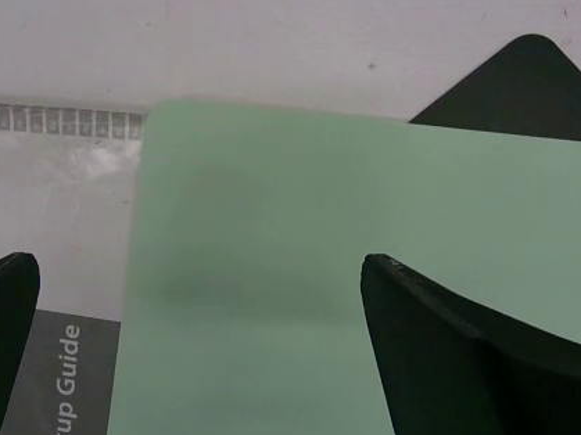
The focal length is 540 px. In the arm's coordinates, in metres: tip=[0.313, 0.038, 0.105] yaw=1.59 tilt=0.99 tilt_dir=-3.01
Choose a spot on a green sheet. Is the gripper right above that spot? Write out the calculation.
Green sheet: pixel (250, 423)
Going straight down, the gripper lands at: (243, 261)
Offset right in the image ≈ 0.002 m
Offset up in the image ≈ -0.070 m
Image right, in the arm's axes = (cos(yaw), sin(yaw)) = (cos(1.59), sin(1.59)) = (-0.019, 1.000)
Image up, in the arm's axes = (-sin(yaw), cos(yaw)) = (-1.000, -0.019)
Move = offset right × image right + offset up × image up = 0.002 × (-0.019, 1.000) + (-0.070) × (-1.000, -0.019) = (0.070, 0.003) m
New position = tip + move = (0.313, 0.038) + (0.070, 0.003) = (0.383, 0.041) m
Distance to move = √(0.070² + 0.003²) = 0.070 m
Lined up (within 0.02 m)? 0.070 ≥ 0.02, so no
